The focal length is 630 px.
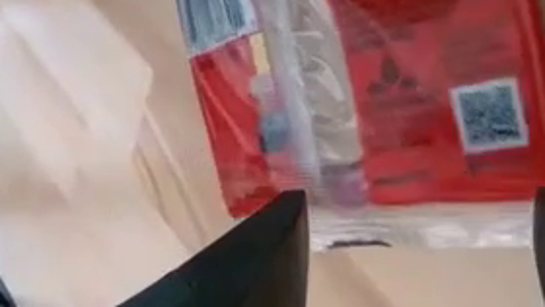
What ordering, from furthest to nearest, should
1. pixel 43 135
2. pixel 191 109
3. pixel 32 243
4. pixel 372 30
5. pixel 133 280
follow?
pixel 32 243 > pixel 43 135 > pixel 133 280 > pixel 191 109 > pixel 372 30

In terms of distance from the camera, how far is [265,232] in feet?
0.286

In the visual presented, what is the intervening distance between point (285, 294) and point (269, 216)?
0.013m

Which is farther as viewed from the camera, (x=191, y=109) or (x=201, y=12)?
(x=191, y=109)

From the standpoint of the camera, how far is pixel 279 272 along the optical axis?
8.2 cm

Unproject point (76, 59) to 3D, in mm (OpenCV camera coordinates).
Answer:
(-75, -38, 258)

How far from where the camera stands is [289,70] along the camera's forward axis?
0.494 ft

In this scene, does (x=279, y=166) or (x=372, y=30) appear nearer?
(x=372, y=30)

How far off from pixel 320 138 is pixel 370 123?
0.016 m

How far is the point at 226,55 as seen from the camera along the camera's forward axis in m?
0.165

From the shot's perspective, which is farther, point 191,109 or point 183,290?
point 191,109

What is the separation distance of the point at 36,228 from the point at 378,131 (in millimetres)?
233

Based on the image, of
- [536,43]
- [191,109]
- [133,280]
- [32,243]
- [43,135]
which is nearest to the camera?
[536,43]

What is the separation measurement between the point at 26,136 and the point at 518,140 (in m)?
0.252

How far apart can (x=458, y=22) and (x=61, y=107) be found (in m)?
0.201

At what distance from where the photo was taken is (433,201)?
13.2cm

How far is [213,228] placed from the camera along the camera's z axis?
21.0 cm

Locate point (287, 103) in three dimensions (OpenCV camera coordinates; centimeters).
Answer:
(0.4, -1.2, 15.4)

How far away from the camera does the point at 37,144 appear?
30.2 cm

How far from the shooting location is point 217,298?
0.069 meters

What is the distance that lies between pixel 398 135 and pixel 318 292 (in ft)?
0.204

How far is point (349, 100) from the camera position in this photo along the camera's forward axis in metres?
0.140

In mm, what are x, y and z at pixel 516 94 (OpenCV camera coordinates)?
(46, -11, 112)
